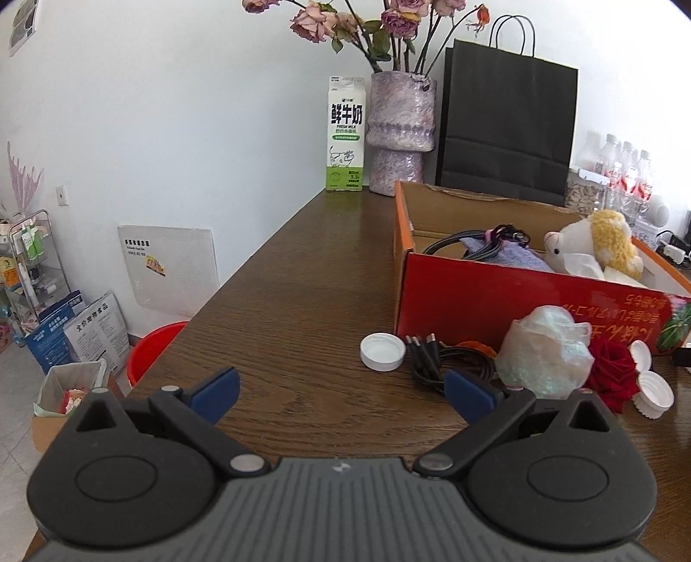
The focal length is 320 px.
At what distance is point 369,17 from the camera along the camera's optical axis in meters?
0.503

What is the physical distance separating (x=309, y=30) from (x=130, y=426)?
1.709 feet

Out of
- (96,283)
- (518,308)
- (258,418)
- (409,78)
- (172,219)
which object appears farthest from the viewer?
(96,283)

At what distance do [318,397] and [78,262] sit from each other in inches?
56.64

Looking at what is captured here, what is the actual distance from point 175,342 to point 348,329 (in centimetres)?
13.4

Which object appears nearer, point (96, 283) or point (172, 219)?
point (172, 219)

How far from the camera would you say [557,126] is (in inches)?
17.49

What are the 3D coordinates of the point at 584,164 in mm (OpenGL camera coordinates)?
(560, 287, -550)

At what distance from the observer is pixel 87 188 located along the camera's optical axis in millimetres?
859

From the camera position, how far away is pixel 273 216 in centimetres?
78.7

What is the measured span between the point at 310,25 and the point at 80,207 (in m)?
1.110

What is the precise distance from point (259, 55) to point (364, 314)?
0.680 m

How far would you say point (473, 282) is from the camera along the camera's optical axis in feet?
0.624

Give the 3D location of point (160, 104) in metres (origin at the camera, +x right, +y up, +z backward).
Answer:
(-0.499, 0.506, -0.675)

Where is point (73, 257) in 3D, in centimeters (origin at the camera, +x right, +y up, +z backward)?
(-118.4, 13.9, -104.8)

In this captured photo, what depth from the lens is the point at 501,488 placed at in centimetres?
4.7

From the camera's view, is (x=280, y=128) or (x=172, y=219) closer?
(x=280, y=128)

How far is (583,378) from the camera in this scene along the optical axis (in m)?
0.147

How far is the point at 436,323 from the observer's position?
0.211 metres

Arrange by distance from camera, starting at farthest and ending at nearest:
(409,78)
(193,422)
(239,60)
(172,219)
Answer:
(172,219) > (239,60) > (409,78) > (193,422)

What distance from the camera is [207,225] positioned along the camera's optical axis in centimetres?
83.9

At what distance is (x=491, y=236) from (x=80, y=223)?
1.372m

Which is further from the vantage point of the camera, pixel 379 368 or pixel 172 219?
pixel 172 219
